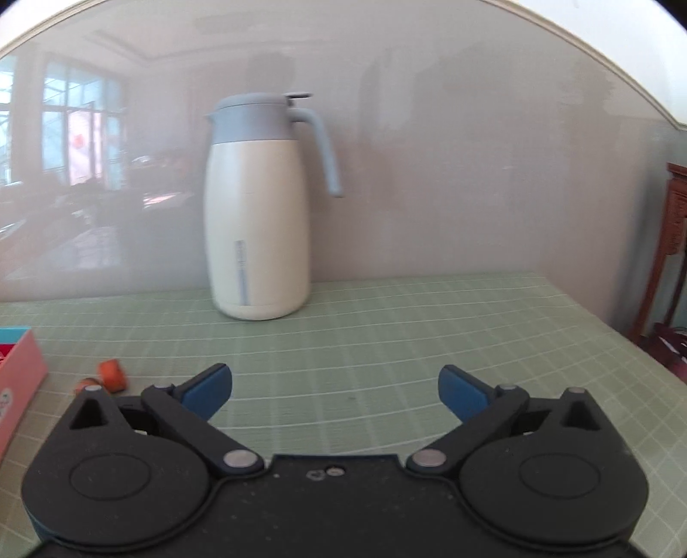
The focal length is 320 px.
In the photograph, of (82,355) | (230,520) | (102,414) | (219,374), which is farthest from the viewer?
(82,355)

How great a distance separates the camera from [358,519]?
42 millimetres

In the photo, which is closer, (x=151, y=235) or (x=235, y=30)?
(x=235, y=30)

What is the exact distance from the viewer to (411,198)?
47.9 centimetres

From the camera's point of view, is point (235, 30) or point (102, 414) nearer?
point (102, 414)

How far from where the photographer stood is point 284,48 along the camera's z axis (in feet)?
1.180

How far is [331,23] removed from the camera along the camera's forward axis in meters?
0.350

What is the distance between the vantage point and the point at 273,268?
35.8cm

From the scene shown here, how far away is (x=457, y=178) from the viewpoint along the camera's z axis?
1.561ft

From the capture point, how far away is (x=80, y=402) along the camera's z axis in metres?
0.065

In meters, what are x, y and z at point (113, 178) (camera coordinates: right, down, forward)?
(-0.348, -0.178, 0.389)

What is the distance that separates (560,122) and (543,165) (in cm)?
11.3

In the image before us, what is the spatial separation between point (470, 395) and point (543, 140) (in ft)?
1.979

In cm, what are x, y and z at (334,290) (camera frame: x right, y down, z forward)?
(-0.2, -0.2, 46.4)

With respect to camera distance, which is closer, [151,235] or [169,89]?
[169,89]

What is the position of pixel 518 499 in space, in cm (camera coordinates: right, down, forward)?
(3.2, 3.6, 4.0)

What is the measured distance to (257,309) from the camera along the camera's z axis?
0.368 m

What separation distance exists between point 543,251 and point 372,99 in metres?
0.449

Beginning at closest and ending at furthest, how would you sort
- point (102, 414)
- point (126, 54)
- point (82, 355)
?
point (102, 414), point (82, 355), point (126, 54)

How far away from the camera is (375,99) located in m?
0.411

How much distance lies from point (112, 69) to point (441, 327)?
0.623 m

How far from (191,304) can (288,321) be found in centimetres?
14.7

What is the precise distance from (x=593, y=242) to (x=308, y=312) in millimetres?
690
